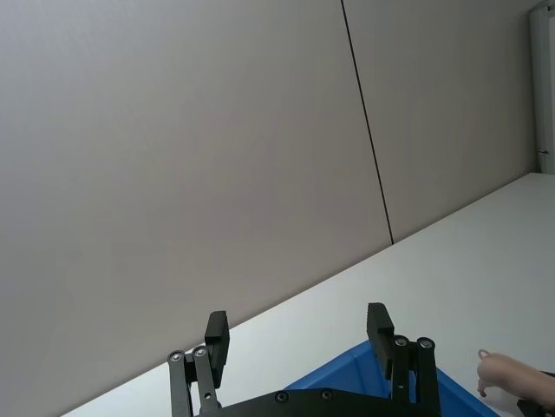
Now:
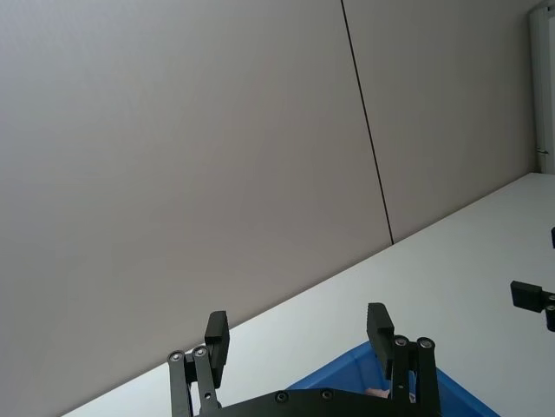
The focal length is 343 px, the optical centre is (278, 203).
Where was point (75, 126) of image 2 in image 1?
[75, 126]
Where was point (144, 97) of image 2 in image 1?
[144, 97]
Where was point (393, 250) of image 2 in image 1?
[393, 250]
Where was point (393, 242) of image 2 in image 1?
[393, 242]
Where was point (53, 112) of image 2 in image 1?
[53, 112]
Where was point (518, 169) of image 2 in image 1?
[518, 169]
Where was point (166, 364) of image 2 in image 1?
[165, 364]
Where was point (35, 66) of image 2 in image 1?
[35, 66]
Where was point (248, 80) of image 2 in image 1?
[248, 80]
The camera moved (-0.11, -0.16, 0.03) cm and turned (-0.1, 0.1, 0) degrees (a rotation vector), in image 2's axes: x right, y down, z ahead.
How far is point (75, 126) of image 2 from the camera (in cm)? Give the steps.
Same point in image 1: (75, 126)
Lens distortion: small
Corrected for the turn = (75, 126) rotated by (0.1, -0.1, 0) degrees = (74, 125)
Disparity in x = 74 − 75 = -1 px, too small to triangulate
Estimated depth ≈ 44.1 cm
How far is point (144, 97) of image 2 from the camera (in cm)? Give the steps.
Same point in image 1: (144, 97)
Lens distortion: small
Corrected for the turn = (144, 97) rotated by (0.1, -0.1, 0) degrees = (143, 96)
Disparity in x = 143 − 144 = -1 px, too small to triangulate
Estimated depth ≈ 46.7 cm
